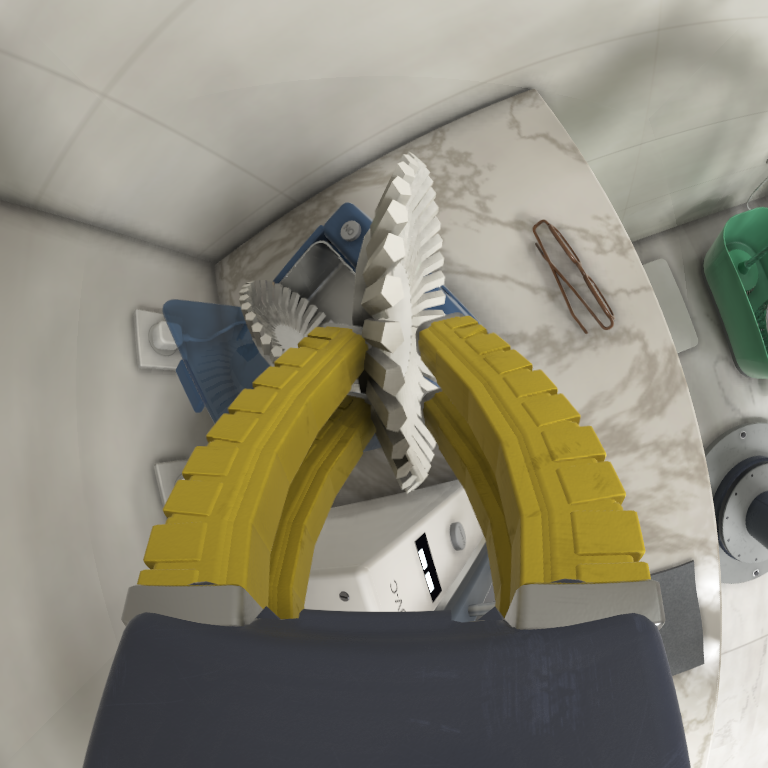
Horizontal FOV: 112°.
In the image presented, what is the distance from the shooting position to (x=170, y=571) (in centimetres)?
6.1

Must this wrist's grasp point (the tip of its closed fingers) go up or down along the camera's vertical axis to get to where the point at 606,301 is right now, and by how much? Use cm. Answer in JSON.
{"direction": "up", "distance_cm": 8.4}

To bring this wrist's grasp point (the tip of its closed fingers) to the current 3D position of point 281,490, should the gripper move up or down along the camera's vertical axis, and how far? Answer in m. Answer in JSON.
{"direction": "down", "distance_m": 0.028}

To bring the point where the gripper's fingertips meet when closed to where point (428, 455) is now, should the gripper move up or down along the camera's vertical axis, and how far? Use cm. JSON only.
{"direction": "down", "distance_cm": 4.2}

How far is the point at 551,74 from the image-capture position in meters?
0.37

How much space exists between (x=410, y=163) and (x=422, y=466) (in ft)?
0.45

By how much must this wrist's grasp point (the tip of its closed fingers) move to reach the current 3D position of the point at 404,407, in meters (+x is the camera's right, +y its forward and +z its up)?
(0.005, 0.050, -0.015)

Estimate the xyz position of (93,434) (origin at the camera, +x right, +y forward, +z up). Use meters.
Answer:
(-0.330, 0.358, -0.057)

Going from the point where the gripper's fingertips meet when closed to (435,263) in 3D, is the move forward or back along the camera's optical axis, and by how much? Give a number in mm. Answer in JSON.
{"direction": "forward", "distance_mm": 89}

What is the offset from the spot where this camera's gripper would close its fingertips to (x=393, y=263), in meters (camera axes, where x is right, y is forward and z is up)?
(-0.002, -0.033, 0.033)

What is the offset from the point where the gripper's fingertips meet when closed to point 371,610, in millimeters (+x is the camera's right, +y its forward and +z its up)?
(-11, 30, -118)

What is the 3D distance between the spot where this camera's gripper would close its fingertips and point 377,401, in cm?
2.1

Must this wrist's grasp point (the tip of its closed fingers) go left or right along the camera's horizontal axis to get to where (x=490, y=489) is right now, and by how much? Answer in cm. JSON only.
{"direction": "right", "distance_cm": 2.6}

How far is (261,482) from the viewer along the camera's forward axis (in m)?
0.08

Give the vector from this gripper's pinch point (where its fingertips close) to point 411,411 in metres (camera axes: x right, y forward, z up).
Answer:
(0.010, 0.062, -0.017)

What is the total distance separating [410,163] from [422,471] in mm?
139

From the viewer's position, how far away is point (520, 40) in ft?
1.04

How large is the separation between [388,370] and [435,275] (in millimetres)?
149

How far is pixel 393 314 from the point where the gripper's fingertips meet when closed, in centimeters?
3.8

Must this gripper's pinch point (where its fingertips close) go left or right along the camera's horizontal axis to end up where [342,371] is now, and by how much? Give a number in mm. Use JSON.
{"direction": "left", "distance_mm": 18}
